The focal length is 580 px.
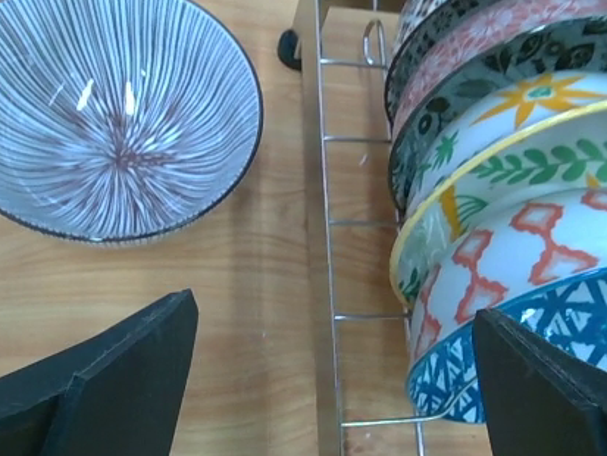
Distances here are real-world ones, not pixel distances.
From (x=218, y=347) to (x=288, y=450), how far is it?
0.053 m

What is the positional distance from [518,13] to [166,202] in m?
0.154

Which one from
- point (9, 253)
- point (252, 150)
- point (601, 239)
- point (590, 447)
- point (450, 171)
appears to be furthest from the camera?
point (9, 253)

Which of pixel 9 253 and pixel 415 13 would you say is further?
pixel 9 253

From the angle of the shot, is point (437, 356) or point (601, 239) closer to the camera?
point (601, 239)

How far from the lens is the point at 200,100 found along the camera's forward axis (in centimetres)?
25.9

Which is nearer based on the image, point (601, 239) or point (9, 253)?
point (601, 239)

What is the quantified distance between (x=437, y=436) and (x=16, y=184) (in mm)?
204

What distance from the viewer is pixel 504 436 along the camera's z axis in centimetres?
11.7

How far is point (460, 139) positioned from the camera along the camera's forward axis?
0.571ft

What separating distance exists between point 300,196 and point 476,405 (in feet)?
0.413

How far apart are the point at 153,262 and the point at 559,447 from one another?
20.0 cm

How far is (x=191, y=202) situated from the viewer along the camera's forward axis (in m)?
0.241

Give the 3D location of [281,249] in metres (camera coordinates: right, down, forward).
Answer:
(-0.010, 0.010, 0.270)

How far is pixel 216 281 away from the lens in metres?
0.259

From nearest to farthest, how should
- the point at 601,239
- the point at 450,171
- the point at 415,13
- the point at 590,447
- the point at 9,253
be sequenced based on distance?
the point at 590,447
the point at 601,239
the point at 450,171
the point at 415,13
the point at 9,253

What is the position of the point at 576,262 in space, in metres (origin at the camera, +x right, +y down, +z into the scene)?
(0.069, 0.009, 0.141)

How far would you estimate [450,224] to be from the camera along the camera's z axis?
17.6 centimetres

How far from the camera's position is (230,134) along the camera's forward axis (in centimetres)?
24.5

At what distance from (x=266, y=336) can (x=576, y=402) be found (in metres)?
0.182

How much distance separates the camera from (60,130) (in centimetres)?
25.1

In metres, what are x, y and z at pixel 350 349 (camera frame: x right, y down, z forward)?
(0.021, 0.055, 0.259)

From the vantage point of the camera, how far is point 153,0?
0.240 meters
